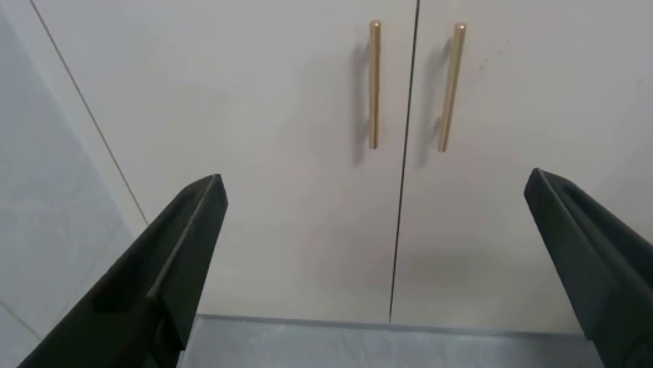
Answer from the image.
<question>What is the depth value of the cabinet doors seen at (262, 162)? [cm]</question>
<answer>~52 cm.</answer>
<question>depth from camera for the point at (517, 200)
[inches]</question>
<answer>~21 in.</answer>
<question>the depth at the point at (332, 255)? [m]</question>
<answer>~0.63 m.</answer>
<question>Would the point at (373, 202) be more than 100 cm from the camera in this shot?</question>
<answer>No.</answer>
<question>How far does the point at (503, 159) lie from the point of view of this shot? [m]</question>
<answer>~0.48 m.</answer>
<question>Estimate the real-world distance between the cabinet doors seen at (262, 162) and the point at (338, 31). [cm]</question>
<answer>~19 cm.</answer>
